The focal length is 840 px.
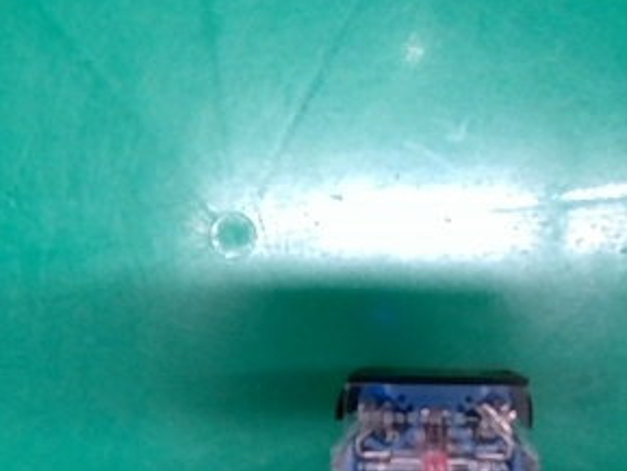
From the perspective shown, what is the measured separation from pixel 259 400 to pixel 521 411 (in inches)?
2.28

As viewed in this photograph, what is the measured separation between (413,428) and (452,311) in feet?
0.116

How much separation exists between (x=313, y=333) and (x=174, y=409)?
0.033 metres

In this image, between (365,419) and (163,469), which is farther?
(163,469)

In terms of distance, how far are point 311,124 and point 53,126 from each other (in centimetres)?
5.3

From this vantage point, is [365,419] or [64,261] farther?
[64,261]

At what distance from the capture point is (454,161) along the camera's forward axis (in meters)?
0.174

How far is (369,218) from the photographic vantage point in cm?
17.6

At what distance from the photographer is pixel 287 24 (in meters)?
0.179

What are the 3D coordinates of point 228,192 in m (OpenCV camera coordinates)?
(-0.017, -0.008, 0.179)

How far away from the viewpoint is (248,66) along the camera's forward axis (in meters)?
0.180

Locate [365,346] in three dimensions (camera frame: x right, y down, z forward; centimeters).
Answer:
(1.1, 2.3, 17.5)

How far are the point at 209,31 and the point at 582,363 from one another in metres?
0.103

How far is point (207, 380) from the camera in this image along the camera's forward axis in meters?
0.178

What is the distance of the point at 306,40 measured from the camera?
179 mm

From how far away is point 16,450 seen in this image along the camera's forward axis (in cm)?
18.1

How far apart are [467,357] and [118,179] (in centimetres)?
8.1

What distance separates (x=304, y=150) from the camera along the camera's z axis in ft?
0.583

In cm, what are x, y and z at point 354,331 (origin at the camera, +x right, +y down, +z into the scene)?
(0.9, 2.0, 17.5)

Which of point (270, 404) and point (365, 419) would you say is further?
point (270, 404)

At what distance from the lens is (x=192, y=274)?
0.179 metres
